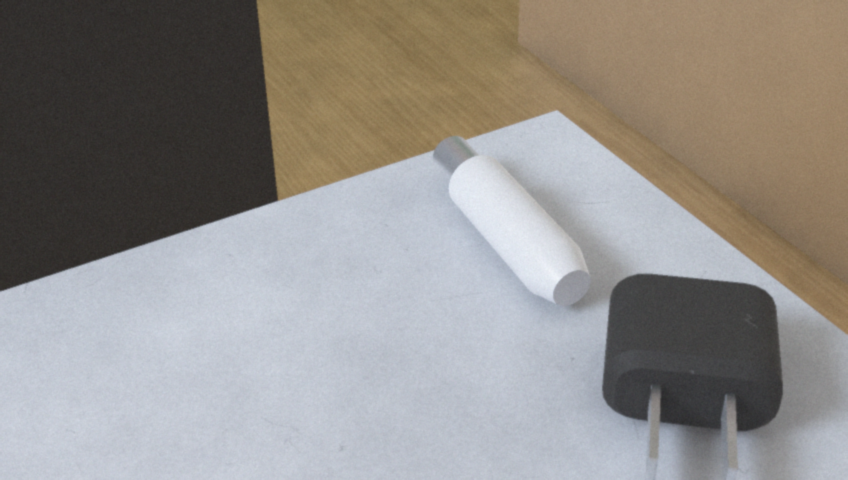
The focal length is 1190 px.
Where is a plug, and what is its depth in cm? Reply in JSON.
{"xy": [513, 223], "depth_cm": 24.6}
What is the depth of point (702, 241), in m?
0.26
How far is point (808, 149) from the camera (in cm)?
133.4
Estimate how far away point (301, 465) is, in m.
0.21
